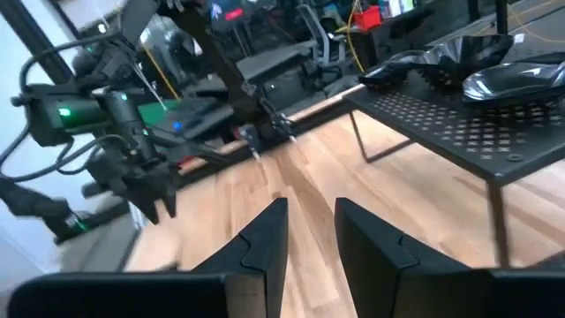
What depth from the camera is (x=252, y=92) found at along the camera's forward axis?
2.332ft

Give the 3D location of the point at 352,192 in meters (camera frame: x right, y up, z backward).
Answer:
(0.109, -0.056, -0.483)

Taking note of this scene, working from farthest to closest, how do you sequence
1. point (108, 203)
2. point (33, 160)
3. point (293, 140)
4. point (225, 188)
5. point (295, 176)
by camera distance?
1. point (33, 160)
2. point (108, 203)
3. point (293, 140)
4. point (225, 188)
5. point (295, 176)

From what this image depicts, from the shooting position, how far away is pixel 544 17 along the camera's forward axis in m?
2.964

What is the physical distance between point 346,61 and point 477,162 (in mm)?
3280

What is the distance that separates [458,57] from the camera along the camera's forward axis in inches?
15.29

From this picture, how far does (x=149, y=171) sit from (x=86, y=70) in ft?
0.548

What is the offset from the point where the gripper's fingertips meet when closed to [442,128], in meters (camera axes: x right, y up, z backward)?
(0.147, 0.050, -0.181)

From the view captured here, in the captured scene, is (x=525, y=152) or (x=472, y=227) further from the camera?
(x=472, y=227)

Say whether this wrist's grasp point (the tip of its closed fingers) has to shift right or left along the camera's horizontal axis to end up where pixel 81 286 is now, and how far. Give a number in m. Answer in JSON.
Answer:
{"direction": "left", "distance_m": 0.036}

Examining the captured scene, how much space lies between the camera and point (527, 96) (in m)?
0.235

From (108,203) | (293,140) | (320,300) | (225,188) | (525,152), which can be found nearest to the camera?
(525,152)

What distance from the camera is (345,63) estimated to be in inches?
130.27

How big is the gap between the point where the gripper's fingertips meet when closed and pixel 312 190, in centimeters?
42.9

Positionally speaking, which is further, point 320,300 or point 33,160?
point 33,160

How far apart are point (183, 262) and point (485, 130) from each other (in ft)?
1.578

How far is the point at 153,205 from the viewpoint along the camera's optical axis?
17.63 inches

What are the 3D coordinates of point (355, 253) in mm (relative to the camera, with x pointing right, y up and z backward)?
(19, -27, -81)

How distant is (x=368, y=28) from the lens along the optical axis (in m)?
2.329

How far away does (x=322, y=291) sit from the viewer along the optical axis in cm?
34.3

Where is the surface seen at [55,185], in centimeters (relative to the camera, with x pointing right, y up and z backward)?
(-224.8, -25.1, -272.9)

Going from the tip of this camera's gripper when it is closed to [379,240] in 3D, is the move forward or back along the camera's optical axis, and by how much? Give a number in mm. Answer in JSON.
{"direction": "back", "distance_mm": 39}

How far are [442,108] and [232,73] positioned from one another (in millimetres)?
480

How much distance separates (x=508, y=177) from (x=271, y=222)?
21.0cm

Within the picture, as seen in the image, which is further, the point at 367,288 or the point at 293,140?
the point at 293,140

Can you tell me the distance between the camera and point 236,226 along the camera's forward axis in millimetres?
529

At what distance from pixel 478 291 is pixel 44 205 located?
3.149 ft
